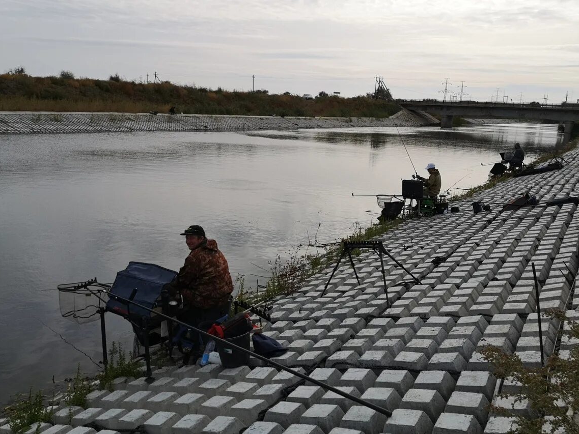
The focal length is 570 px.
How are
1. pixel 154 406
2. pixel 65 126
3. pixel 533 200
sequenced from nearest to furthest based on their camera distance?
pixel 154 406
pixel 533 200
pixel 65 126

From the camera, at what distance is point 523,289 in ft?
23.0

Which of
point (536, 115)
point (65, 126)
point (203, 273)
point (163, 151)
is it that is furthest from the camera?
point (536, 115)

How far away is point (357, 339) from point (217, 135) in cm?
4378

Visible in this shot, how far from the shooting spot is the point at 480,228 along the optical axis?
12.3m

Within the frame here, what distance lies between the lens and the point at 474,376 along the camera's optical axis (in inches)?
186

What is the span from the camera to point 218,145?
38.7m

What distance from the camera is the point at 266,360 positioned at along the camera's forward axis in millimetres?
4868

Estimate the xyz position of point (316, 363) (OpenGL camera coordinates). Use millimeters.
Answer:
(278, -1474, -5788)

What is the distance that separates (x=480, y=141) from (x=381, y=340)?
5661 cm

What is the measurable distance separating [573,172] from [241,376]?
19.7 m

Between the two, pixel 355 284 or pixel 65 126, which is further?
pixel 65 126

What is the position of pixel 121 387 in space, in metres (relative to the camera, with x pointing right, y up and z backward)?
(-1.73, -1.77, -5.94)

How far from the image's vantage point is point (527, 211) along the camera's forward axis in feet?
43.0

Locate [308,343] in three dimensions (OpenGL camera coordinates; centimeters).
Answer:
(21, -140, -635)

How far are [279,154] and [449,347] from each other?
98.8 ft

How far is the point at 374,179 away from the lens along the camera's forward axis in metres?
26.0

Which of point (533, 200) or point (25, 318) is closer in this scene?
point (25, 318)

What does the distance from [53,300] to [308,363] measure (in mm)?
5455

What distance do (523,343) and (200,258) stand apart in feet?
11.3

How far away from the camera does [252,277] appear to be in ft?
36.6

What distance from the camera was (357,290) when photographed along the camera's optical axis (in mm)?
8464
